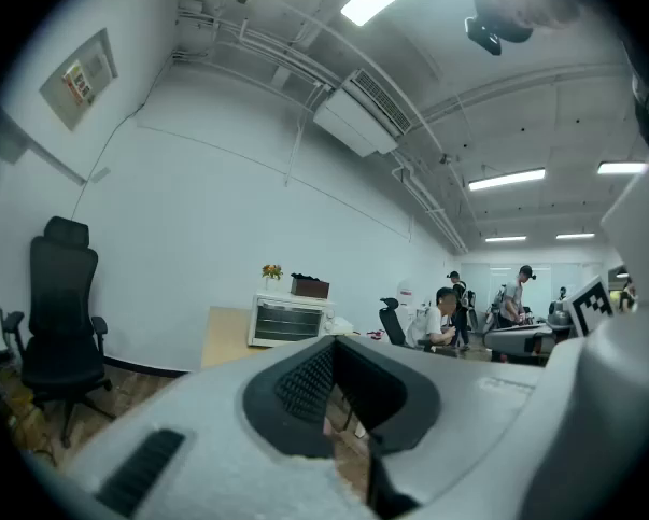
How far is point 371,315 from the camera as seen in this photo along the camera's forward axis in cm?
231.6

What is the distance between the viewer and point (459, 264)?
4549 millimetres

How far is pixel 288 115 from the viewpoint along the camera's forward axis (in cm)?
157.0

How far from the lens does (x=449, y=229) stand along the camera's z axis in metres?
3.297

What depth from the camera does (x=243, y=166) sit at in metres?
1.370

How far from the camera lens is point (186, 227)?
1123 mm

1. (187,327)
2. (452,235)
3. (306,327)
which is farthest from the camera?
(452,235)

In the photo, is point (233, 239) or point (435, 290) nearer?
point (233, 239)

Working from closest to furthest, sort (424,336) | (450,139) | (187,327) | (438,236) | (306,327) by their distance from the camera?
(306,327) < (187,327) < (424,336) < (450,139) < (438,236)

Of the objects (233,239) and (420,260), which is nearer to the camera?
(233,239)

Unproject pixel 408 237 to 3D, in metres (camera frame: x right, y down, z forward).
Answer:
(1.623, -0.439, 2.912)

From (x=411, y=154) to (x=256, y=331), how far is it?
2.832 m

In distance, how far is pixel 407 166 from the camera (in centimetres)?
196.8

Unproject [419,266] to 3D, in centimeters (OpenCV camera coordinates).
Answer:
(201.9, 14.1, 316.5)

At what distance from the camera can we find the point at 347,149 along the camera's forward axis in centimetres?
209.0

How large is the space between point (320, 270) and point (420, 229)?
8.795 feet

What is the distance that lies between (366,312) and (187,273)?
7.129ft

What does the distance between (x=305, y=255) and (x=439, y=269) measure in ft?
13.179

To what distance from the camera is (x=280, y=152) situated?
61.55 inches

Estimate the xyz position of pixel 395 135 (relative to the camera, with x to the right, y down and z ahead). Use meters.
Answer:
(0.850, -1.519, 1.580)

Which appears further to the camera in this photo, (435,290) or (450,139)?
(435,290)

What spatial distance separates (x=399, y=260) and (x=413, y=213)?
1.166 m

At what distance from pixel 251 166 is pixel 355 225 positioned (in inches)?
56.89
